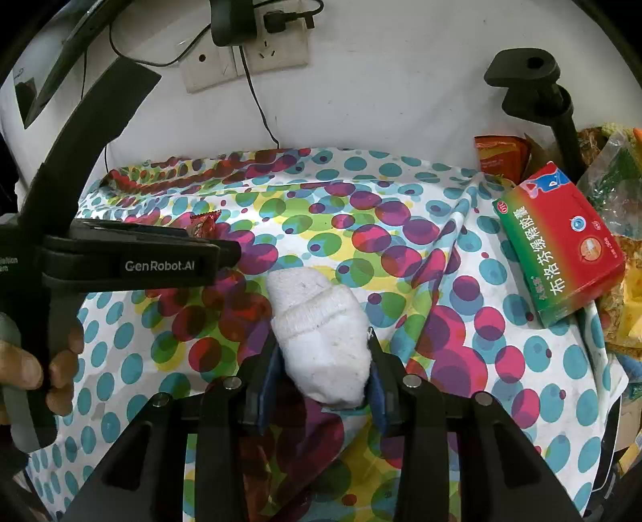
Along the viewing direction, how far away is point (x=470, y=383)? 10.3 centimeters
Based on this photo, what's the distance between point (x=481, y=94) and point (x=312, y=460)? 32.9 centimeters
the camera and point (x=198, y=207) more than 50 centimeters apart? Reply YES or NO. NO
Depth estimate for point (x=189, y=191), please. 27.0 centimeters
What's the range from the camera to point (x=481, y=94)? 16.8 centimeters
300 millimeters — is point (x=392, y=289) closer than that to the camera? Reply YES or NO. YES
